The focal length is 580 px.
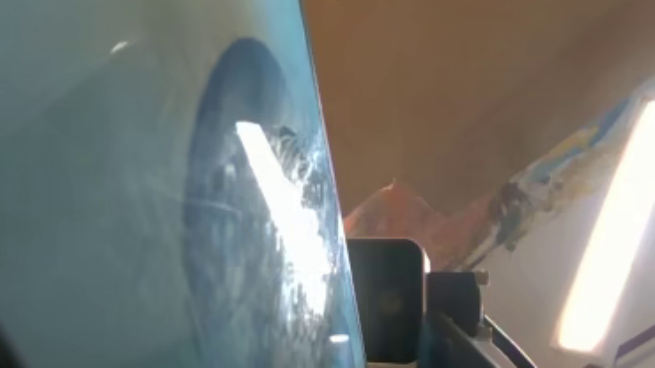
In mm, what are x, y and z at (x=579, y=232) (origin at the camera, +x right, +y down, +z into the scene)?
(1142, 217, 2631)

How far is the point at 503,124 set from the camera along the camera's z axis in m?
0.987

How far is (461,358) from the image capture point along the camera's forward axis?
0.248 ft

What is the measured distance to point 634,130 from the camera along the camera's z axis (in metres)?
2.317

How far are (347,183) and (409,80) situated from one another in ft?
0.761

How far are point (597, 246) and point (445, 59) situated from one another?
1469mm

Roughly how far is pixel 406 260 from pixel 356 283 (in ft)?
0.063

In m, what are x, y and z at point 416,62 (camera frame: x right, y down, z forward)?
(0.145, -0.198, 0.923)

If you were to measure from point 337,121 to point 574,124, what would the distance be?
40.8cm

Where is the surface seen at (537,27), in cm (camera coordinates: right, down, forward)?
(32.7, -24.5, 88.0)

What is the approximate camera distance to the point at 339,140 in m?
1.011

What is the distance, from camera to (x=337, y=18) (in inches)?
34.68

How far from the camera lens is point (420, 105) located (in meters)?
0.968

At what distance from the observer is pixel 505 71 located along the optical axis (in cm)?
92.8

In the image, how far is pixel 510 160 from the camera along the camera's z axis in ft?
3.375

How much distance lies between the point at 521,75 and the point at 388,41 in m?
0.228

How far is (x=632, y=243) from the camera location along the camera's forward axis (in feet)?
6.749
